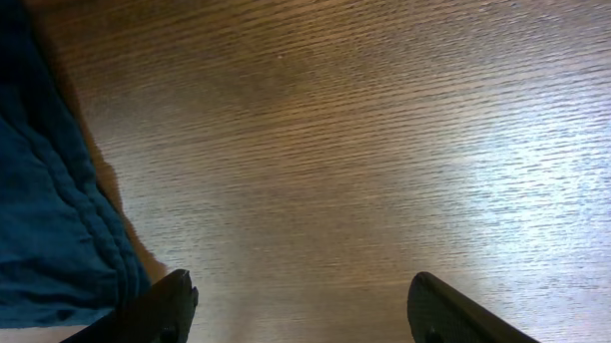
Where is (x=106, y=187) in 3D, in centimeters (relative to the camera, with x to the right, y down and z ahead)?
(-11.4, 0.9, 18.2)

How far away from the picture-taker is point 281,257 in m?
0.19

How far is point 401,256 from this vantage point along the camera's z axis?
183 mm

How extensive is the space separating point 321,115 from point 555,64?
0.317 feet

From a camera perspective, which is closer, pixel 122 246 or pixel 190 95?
pixel 190 95

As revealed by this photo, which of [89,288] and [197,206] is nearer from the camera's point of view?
[197,206]

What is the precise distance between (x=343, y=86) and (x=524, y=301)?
0.17 meters

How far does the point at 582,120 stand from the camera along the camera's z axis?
0.457ft

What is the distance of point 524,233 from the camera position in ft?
0.55

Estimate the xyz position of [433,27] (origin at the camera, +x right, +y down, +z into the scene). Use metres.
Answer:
(0.051, -0.057, 0.128)

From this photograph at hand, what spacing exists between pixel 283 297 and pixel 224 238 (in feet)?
0.18

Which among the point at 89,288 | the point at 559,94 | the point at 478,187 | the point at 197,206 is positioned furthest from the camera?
the point at 89,288

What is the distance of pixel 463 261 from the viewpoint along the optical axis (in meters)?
0.18

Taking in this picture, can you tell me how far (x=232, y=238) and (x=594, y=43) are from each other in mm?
190

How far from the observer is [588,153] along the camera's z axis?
0.14 m

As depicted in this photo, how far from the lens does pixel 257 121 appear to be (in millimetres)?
154

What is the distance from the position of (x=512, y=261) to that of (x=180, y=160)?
0.613 feet

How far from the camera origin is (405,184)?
162 millimetres

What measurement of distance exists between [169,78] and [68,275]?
6.31 inches

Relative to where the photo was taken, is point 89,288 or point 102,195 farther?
point 89,288

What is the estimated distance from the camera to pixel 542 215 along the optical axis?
0.532 ft

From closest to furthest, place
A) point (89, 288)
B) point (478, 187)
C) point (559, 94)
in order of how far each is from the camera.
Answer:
1. point (559, 94)
2. point (478, 187)
3. point (89, 288)

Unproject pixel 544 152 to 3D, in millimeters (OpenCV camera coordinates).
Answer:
(108, -9, 147)
